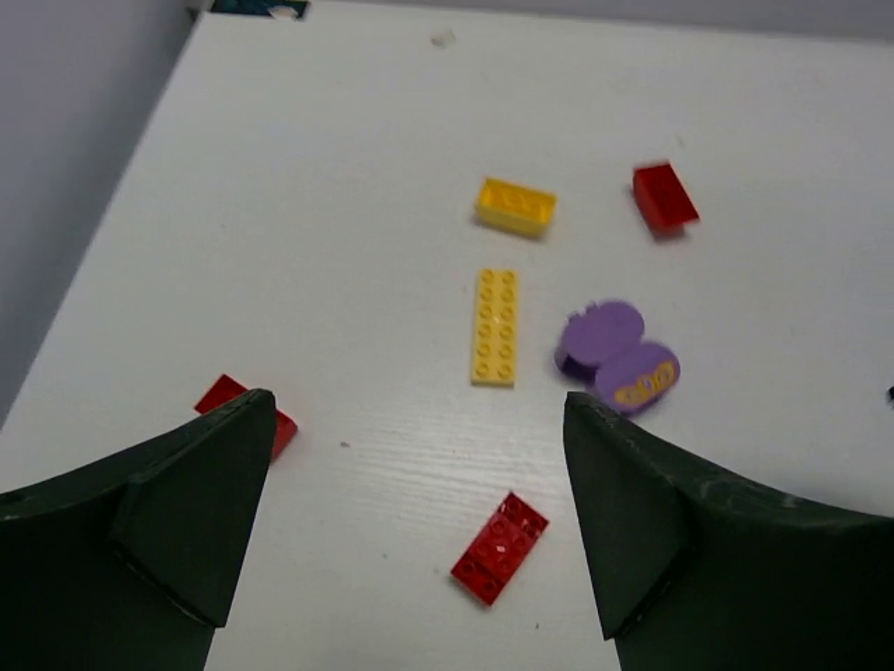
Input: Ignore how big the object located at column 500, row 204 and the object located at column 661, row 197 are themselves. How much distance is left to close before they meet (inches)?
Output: 3
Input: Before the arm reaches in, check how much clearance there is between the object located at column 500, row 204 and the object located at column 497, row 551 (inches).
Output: 8
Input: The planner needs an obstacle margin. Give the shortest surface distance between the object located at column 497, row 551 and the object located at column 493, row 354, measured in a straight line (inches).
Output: 3
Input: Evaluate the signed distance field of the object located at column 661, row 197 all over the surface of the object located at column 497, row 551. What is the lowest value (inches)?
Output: 10
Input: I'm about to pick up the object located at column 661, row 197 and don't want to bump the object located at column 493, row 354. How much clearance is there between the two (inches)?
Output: 5
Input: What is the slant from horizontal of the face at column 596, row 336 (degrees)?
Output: 1
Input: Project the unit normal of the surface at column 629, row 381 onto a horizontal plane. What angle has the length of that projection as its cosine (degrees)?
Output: 90
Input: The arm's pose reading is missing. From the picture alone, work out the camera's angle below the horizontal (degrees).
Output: 64
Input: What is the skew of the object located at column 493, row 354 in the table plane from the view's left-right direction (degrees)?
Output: 85
